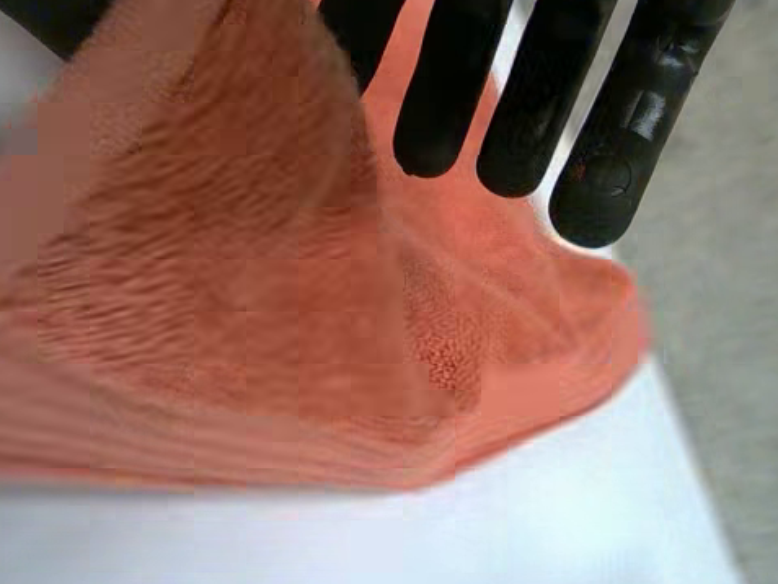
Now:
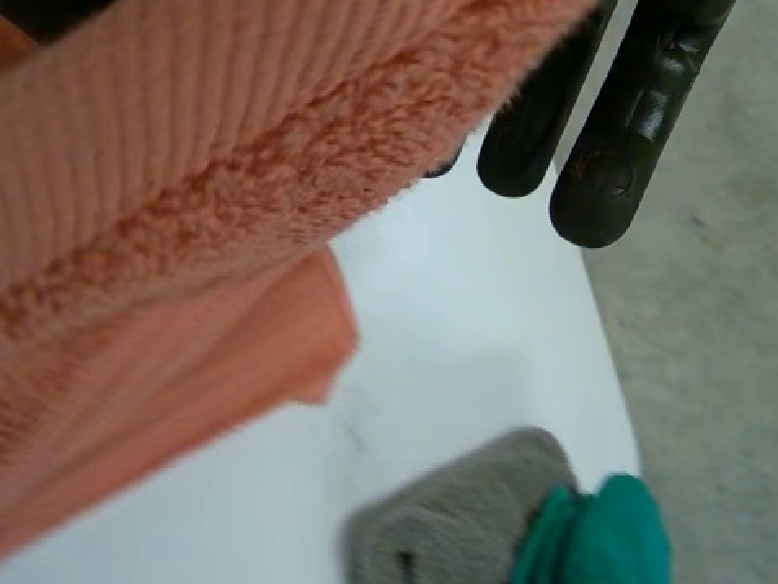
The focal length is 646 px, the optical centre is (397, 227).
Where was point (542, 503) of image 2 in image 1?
out of view
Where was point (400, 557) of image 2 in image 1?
out of view
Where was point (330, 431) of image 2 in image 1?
out of view
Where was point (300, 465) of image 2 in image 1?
out of view
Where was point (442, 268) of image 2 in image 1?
[551, 463]
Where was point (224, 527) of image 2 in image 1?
out of view
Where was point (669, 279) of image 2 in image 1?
out of view
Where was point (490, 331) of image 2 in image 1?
[607, 537]
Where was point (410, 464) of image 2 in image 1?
out of view
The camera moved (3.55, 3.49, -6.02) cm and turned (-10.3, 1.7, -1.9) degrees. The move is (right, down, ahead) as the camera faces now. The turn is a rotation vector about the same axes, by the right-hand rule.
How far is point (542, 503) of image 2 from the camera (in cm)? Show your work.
Match in image 1: out of view, so can't triangulate
Estimated depth ~ 34.7 cm
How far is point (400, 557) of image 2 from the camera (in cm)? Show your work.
Match in image 1: out of view, so can't triangulate
Estimated depth ~ 24.7 cm
